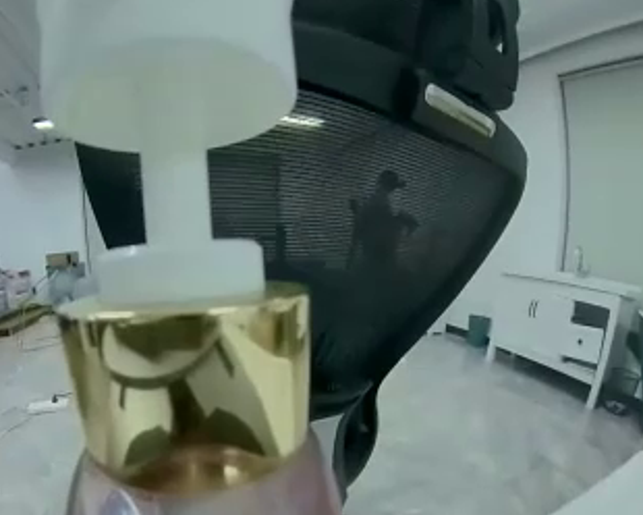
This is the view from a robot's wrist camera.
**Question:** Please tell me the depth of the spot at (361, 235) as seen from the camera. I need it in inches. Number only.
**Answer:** 11.6

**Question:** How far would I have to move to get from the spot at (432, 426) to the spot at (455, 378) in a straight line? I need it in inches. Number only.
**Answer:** 29.5

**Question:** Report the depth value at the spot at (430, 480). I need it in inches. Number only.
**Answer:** 39.5

